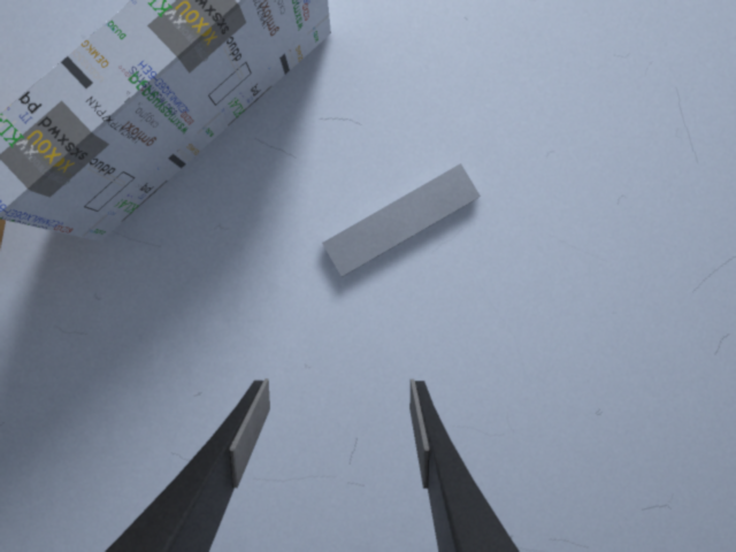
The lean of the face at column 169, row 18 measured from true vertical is 90 degrees.
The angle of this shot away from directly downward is 3 degrees.
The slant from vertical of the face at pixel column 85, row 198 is 0 degrees.
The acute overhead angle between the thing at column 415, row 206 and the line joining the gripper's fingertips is 30 degrees.
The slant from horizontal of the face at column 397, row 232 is 0 degrees.
